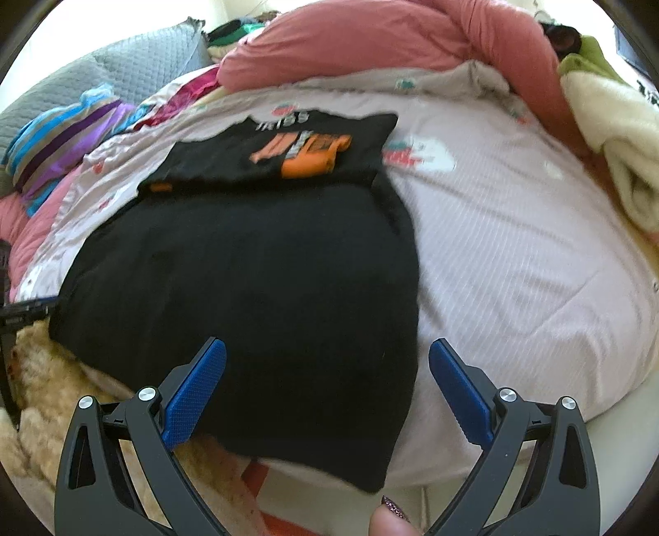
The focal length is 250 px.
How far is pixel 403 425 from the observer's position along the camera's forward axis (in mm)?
122

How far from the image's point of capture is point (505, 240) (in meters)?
0.175

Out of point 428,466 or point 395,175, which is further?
point 395,175

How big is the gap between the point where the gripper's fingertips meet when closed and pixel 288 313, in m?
0.039

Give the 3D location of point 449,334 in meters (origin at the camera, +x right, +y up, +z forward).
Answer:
(0.075, -0.039, 0.139)

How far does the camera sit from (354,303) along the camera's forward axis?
15.3cm

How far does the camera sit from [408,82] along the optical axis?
39.7 cm

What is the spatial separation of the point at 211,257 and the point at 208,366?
11.9cm

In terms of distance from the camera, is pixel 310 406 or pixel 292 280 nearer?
pixel 310 406

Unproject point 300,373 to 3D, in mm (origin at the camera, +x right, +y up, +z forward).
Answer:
(-16, -60, 139)

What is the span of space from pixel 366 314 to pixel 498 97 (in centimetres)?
58.5

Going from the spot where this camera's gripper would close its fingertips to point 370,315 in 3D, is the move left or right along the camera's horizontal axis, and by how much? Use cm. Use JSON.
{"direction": "right", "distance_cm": 2.4}

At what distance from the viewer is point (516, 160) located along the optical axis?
25.0cm

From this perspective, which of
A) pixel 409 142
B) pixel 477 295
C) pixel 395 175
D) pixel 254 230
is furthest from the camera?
pixel 409 142

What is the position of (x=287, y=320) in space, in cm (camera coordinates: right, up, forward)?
(-2.5, -3.1, 15.4)

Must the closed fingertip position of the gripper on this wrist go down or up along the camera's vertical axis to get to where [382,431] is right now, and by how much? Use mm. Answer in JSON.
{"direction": "down", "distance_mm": 53}

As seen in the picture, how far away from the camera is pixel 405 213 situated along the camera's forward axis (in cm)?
19.6

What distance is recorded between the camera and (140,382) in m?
0.158

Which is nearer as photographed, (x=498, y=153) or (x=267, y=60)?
(x=498, y=153)

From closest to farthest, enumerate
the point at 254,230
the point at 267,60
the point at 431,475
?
the point at 431,475, the point at 254,230, the point at 267,60

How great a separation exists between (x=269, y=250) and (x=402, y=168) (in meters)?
0.176

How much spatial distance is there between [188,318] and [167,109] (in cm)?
97.8

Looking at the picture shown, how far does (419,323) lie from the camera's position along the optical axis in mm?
147

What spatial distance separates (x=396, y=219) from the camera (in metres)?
0.194

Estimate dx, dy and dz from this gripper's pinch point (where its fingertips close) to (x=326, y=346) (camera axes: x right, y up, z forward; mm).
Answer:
(-2, -8, 14)

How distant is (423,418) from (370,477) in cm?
5.0

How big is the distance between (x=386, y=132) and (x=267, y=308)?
267mm
